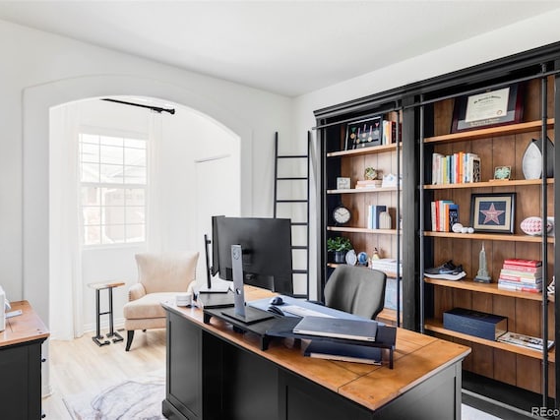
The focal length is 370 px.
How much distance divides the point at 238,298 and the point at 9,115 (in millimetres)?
2108

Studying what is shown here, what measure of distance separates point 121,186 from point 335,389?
3.84 m

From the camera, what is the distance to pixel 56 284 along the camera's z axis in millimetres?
3859

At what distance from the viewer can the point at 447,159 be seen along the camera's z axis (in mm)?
2828

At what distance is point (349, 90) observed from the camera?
3.76 meters

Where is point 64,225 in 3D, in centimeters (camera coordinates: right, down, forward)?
(-224, 16, 386)

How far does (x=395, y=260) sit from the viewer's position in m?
3.35

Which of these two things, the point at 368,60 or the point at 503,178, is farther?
the point at 368,60

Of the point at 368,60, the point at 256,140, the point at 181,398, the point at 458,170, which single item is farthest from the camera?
the point at 256,140

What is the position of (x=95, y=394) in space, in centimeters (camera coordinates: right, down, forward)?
(-138, 138, 278)

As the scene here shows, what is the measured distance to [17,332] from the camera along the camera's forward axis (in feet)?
6.61

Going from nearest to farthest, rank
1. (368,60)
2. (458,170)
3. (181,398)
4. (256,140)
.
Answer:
(181,398) → (458,170) → (368,60) → (256,140)

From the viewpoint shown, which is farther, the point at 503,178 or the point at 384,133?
the point at 384,133

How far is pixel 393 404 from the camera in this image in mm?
1327

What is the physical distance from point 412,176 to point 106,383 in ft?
9.57

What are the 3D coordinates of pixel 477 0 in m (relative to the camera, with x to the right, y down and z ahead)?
(1.23, -1.30, 2.30)

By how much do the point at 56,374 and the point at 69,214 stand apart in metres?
1.56

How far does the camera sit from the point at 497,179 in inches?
103

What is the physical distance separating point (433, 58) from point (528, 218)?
150cm

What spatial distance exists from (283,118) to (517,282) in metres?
2.85

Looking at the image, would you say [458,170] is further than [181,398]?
Yes

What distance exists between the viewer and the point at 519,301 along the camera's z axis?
2.65 m

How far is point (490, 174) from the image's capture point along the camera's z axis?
277cm
